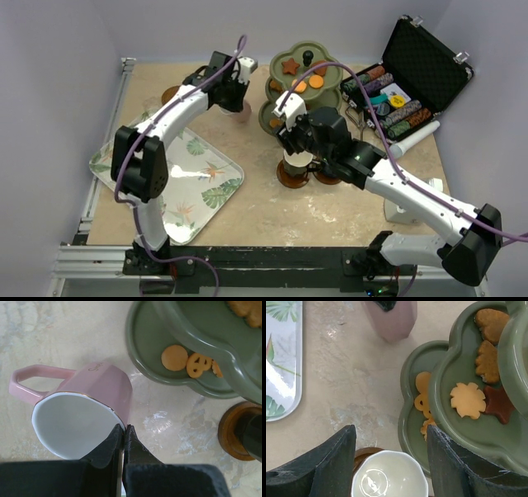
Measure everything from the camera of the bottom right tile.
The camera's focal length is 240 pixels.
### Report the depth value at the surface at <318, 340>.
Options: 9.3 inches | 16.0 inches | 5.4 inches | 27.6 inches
16.0 inches

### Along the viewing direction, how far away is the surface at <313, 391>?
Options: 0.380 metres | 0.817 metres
0.380 metres

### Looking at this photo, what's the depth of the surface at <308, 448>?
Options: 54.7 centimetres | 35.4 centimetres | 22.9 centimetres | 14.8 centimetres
35.4 centimetres

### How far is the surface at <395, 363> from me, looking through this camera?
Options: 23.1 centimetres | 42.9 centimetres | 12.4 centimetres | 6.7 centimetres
42.9 centimetres

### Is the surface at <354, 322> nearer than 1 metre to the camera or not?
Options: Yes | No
Yes

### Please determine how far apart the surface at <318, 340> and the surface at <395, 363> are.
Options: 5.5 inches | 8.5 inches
5.5 inches

